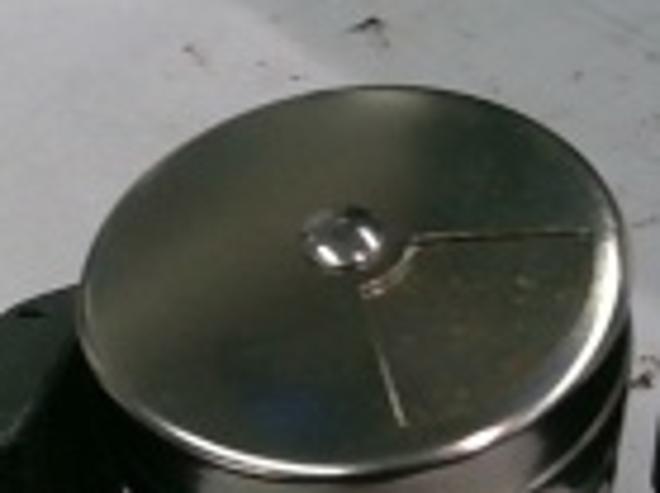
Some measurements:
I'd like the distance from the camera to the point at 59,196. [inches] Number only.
8.4
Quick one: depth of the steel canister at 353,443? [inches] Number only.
2.6
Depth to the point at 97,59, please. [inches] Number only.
9.9
